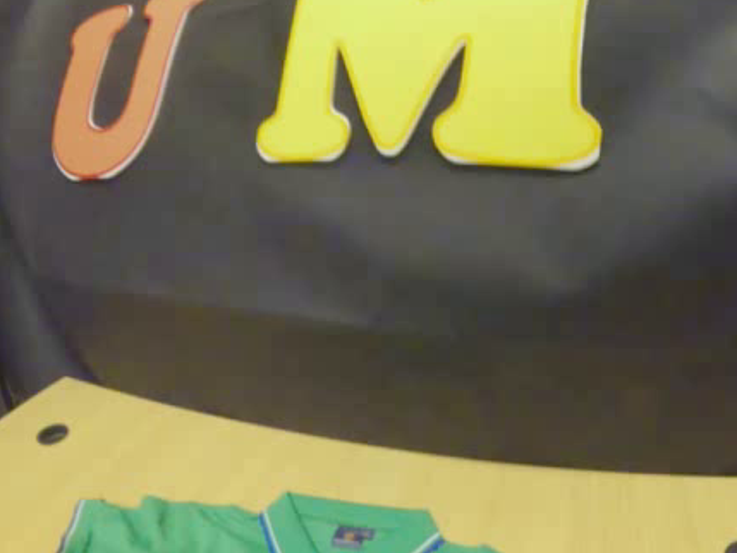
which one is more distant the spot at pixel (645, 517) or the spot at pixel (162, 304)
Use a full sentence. Of the spot at pixel (645, 517) and the spot at pixel (162, 304), the more distant from the viewpoint is the spot at pixel (162, 304).
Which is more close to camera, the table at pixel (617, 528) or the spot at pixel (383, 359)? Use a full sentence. Comparing how far the table at pixel (617, 528) and the spot at pixel (383, 359) are from the camera, the nearer is the table at pixel (617, 528).
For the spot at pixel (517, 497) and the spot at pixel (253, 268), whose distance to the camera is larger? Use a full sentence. Between the spot at pixel (517, 497) and the spot at pixel (253, 268), the one lying at greater depth is the spot at pixel (253, 268).
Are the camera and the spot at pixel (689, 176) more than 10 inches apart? yes
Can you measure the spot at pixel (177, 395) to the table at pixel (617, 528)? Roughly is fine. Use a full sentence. The spot at pixel (177, 395) and the table at pixel (617, 528) are 24 inches apart.
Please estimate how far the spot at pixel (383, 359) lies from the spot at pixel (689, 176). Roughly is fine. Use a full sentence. The distance from the spot at pixel (383, 359) to the spot at pixel (689, 176) is 14 inches.
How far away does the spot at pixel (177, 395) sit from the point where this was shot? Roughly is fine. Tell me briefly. The spot at pixel (177, 395) sits 29 inches from the camera.
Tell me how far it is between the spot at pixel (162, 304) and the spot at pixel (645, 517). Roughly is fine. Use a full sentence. From the spot at pixel (162, 304) to the spot at pixel (645, 517) it is 25 inches.
